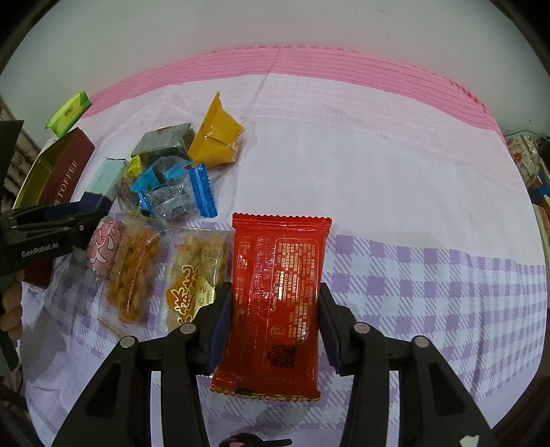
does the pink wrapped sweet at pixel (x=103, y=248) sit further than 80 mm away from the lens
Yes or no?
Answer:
Yes.
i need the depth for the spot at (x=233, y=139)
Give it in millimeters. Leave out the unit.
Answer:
163
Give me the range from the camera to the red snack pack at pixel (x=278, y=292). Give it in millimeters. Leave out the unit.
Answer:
107
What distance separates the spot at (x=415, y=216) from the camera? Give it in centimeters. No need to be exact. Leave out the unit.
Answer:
15
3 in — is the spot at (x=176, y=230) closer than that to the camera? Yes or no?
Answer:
No.
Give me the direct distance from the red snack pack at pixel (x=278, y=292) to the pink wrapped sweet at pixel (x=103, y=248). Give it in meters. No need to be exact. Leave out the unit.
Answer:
0.14
